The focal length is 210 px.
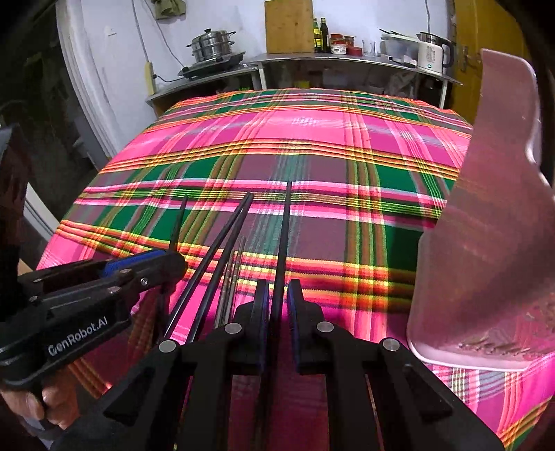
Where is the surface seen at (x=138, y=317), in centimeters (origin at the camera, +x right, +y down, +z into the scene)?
(-10.2, 6.3, 12.6)

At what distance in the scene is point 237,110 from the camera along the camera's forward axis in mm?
339

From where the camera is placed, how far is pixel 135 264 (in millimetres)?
111

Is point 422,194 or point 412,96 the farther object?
point 412,96

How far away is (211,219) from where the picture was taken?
17.4 centimetres

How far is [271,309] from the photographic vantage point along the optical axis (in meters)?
0.122

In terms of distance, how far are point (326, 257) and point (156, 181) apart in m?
0.214

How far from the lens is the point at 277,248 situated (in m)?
0.146

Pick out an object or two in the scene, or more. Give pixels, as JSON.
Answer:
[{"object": "pink holder", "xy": [485, 243]}]

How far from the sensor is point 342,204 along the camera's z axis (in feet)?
0.533

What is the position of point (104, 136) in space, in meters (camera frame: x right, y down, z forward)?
(-1.001, -0.562, 0.846)

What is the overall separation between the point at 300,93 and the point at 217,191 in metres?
0.312

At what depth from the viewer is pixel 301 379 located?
9.3cm

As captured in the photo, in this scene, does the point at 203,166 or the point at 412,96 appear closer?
the point at 203,166

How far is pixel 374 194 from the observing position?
0.540 feet

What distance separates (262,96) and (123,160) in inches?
11.84

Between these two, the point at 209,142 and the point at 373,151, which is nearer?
the point at 373,151

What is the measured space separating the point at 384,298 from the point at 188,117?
0.455m
